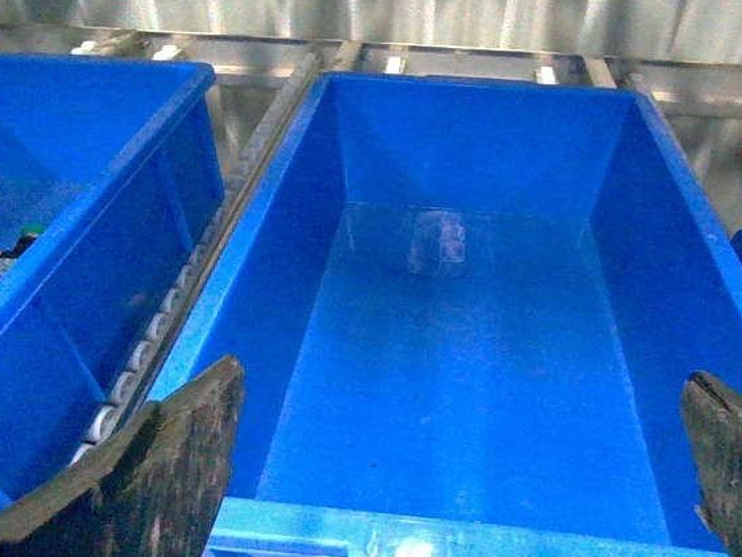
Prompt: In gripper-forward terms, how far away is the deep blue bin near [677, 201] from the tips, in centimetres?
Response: 34 cm

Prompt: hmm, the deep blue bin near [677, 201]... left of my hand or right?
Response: right

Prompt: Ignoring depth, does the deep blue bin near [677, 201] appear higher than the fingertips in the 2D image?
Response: yes

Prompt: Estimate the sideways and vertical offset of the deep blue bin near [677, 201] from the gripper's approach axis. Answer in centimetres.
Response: 22 cm right / 11 cm down

